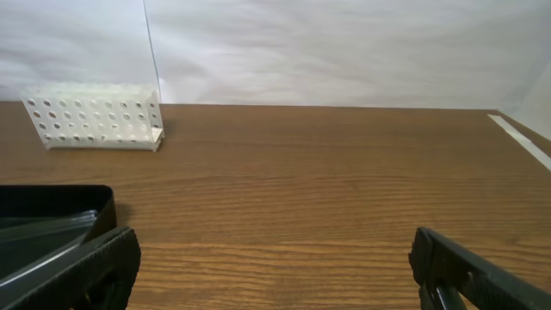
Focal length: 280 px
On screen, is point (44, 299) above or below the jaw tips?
below
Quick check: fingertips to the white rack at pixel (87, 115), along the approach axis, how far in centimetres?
30.3 cm
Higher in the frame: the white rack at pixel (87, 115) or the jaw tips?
the white rack at pixel (87, 115)
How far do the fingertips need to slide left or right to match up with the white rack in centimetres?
left by 30.7 cm
